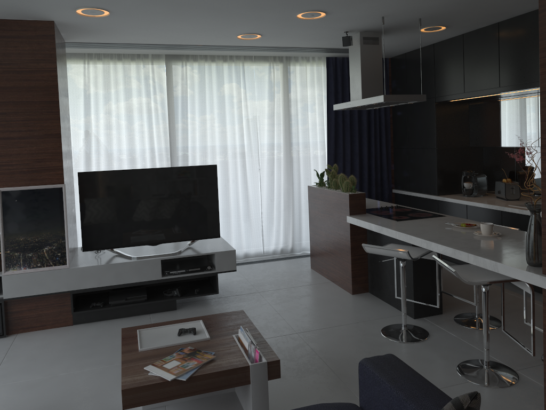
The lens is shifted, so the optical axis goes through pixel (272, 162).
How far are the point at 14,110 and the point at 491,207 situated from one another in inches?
176

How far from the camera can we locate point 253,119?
19.5ft

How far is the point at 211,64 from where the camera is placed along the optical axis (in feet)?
19.0

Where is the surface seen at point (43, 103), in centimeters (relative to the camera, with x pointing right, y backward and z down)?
(-188, -387, -49)

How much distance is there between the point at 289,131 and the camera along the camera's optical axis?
6057mm

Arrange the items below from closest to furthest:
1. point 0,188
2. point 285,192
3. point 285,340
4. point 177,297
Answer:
point 285,340
point 0,188
point 177,297
point 285,192

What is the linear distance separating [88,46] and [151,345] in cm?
333

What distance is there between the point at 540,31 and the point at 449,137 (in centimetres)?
338

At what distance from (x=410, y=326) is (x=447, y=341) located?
327mm

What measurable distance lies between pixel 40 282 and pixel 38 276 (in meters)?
0.06

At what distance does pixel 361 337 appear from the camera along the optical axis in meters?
3.53

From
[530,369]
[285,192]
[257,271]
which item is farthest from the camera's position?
[285,192]

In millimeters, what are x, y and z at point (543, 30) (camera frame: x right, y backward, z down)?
(1336, -2325, -655)

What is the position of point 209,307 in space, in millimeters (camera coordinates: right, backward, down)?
(-581, -4295, 1319)

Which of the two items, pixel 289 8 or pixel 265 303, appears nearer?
pixel 289 8

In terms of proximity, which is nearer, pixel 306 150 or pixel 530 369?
pixel 530 369

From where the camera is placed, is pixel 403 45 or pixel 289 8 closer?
pixel 289 8

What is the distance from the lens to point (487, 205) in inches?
189

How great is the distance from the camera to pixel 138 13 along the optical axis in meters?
3.75

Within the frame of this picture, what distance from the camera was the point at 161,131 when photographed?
5653 millimetres

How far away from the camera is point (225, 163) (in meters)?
5.81

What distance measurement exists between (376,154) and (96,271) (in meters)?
3.95

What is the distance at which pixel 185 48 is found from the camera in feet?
17.1
